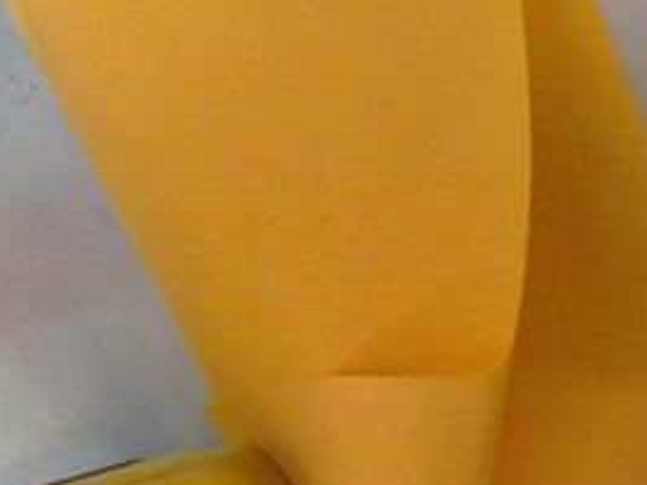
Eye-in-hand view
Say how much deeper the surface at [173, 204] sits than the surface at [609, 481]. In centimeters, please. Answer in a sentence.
The depth offset of the surface at [173, 204] relative to the surface at [609, 481] is 5.1 centimetres.

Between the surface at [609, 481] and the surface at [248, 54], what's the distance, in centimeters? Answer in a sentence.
Going straight from the surface at [609, 481] to the surface at [248, 54] covers 6.4 centimetres.

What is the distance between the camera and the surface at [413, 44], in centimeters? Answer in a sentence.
From the viewpoint of this photo, the surface at [413, 44] is 9.6 centimetres away.

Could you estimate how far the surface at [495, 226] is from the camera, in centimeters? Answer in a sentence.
The surface at [495, 226] is at a depth of 9.6 centimetres.

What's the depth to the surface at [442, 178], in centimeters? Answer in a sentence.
The surface at [442, 178] lies at roughly 9.9 centimetres from the camera.

